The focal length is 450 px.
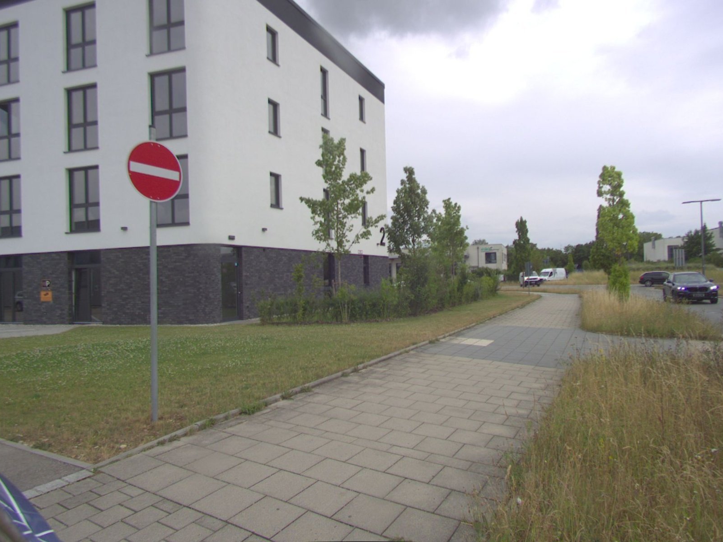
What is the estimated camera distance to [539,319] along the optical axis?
15.7 metres

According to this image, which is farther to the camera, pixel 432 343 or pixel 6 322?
pixel 6 322

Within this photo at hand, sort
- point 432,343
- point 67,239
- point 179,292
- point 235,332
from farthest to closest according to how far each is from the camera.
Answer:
point 67,239
point 179,292
point 235,332
point 432,343

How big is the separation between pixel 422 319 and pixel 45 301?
15.3m

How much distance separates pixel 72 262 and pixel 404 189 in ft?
47.7

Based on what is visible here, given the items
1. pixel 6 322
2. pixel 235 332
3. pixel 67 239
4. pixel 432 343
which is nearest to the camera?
pixel 432 343

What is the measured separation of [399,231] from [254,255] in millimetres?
6817

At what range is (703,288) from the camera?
23.3 meters

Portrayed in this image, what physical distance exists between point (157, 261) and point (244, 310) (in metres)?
3.68

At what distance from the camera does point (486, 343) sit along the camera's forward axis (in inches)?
386

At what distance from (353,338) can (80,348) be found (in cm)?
650

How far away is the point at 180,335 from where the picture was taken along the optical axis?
41.5 ft

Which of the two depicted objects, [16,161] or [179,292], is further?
[16,161]

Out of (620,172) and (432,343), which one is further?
(620,172)

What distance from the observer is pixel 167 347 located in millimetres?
10100

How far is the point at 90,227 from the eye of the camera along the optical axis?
1840 cm

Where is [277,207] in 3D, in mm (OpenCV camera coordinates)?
(-3746, -2801, 20289)

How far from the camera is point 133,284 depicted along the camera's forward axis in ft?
56.5

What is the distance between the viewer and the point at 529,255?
47494 millimetres

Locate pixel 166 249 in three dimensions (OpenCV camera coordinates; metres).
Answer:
(-7.22, -0.76, 16.77)

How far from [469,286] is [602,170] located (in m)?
8.48

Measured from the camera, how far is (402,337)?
10.3 m

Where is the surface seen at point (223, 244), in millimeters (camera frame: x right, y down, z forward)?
(-5168, -968, 17014)
